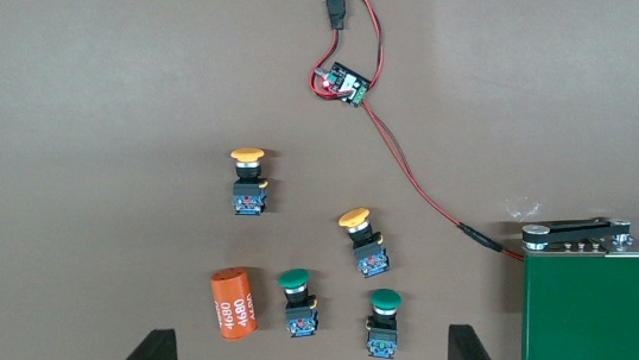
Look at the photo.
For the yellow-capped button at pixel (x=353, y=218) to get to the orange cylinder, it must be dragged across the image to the left.
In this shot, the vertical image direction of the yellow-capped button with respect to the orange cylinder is up.
